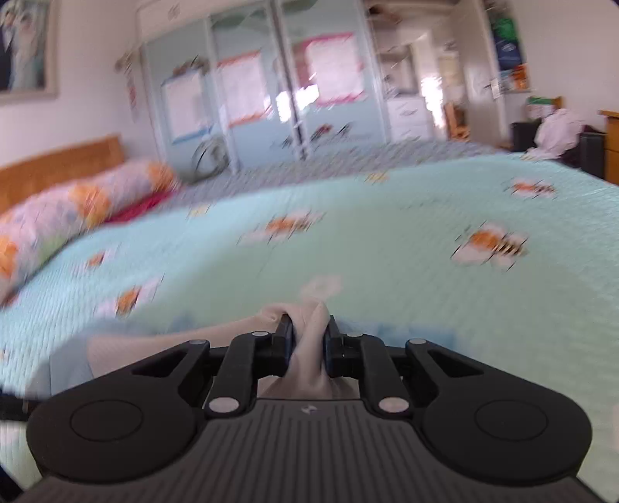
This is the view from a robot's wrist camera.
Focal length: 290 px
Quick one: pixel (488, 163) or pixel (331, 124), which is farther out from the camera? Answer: pixel (331, 124)
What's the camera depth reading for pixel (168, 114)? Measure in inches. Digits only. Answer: 86.4
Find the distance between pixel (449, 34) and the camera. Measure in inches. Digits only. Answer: 89.5
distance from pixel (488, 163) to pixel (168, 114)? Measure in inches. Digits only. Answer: 100.6
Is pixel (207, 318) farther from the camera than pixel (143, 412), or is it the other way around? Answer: pixel (207, 318)
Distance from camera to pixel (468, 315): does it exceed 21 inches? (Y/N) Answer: N.
